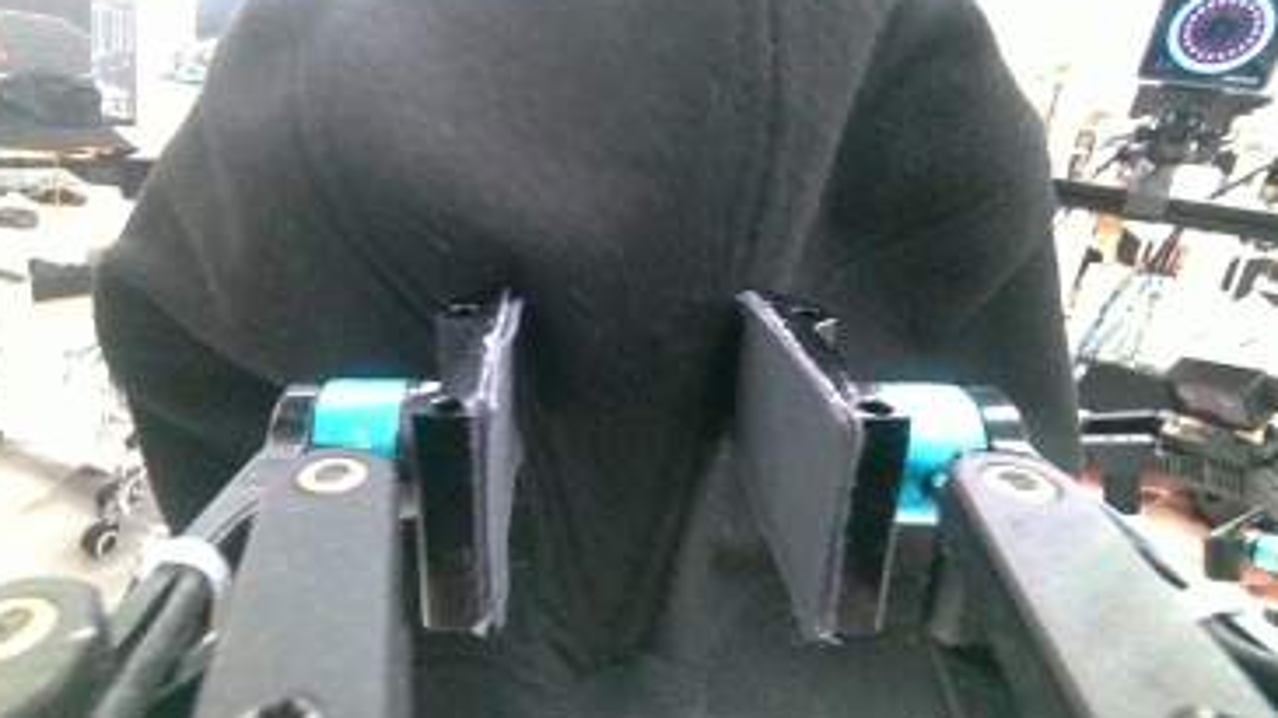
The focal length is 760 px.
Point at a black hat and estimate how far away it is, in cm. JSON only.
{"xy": [43, 117], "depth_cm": 137.3}
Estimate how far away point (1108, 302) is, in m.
2.752
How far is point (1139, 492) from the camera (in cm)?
43.0
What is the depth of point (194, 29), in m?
2.773
